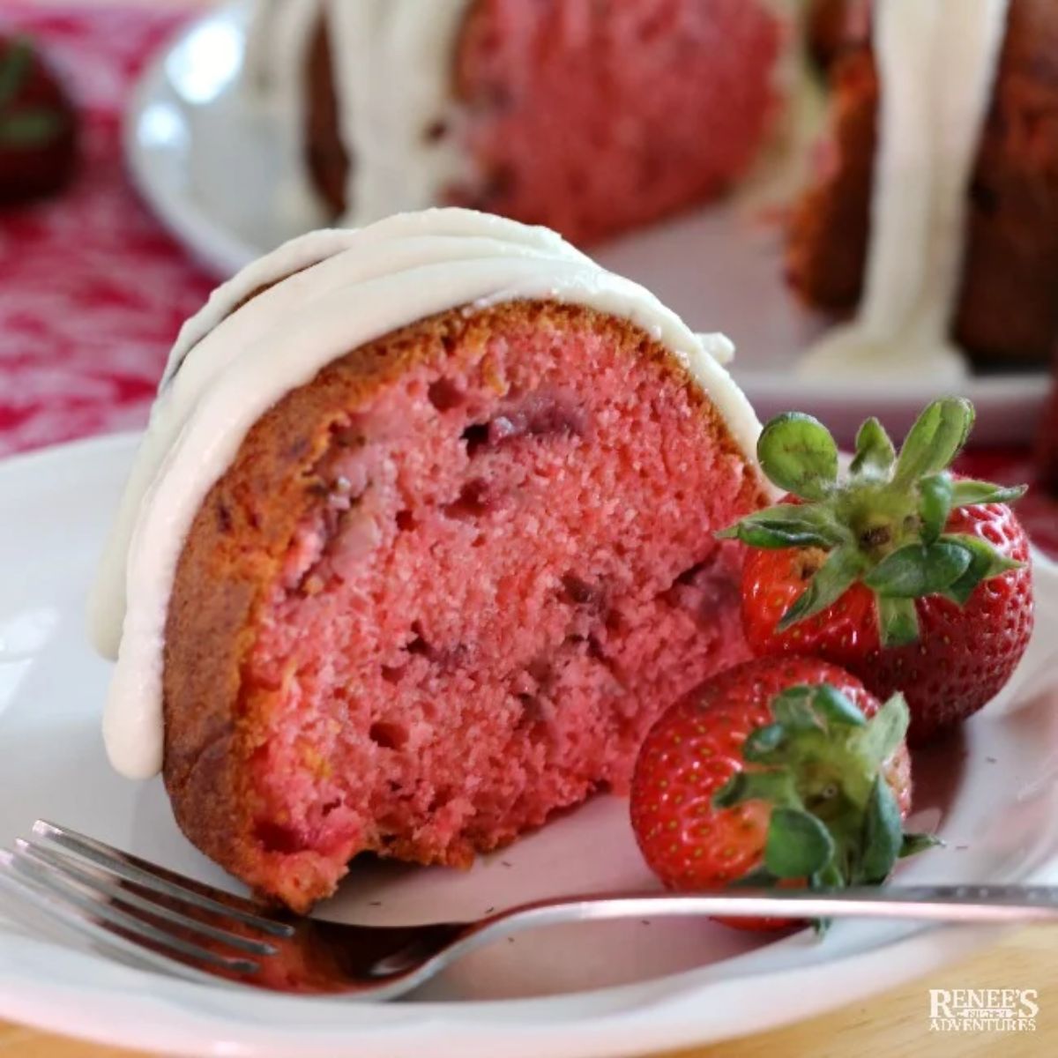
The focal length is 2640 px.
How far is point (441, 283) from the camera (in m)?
0.332
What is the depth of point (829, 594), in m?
0.339
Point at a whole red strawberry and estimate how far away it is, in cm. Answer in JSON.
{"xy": [889, 566], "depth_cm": 33.6}
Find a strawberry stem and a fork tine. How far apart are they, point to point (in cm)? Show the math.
Strawberry stem: pixel (876, 515), depth ~ 34.1 cm
Fork tine: pixel (133, 897), depth ~ 32.5 cm
Offset across the image ~ 10.5 cm
Depth offset = 34.1 - 32.5 = 1.6 cm
Distance = sqrt(offset across the image**2 + depth offset**2) = sqrt(10.5**2 + 1.6**2) = 10.6 cm
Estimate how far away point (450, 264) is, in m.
0.336
